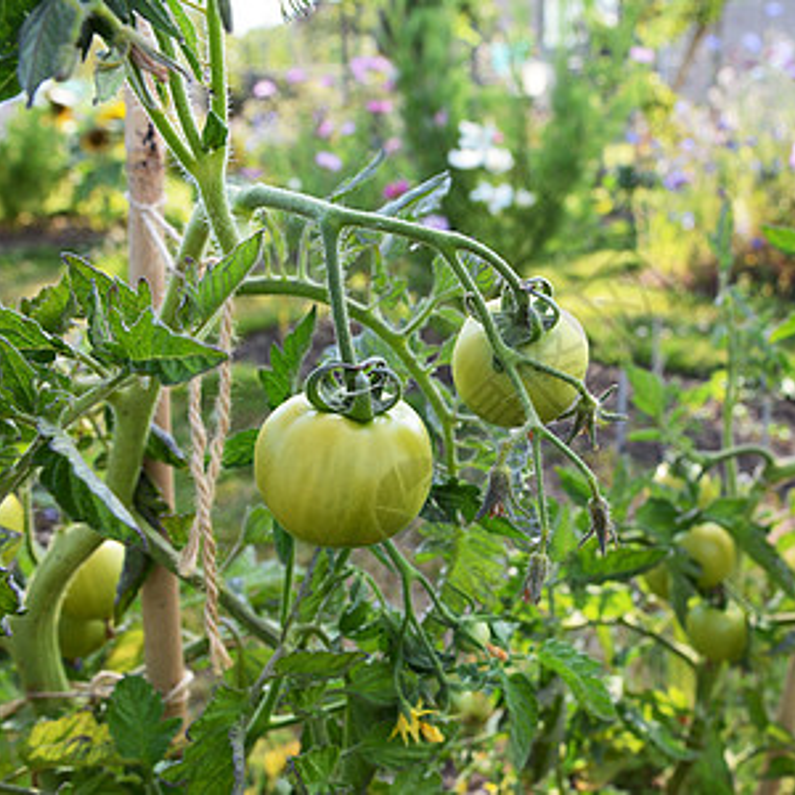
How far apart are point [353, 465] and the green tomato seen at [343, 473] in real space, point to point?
5 millimetres
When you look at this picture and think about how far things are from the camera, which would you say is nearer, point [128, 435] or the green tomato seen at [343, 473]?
The green tomato seen at [343, 473]
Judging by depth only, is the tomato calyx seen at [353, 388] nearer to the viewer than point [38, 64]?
No
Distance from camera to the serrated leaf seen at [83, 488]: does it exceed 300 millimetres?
Yes
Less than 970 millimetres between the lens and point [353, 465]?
Yes
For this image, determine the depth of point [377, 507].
563 millimetres
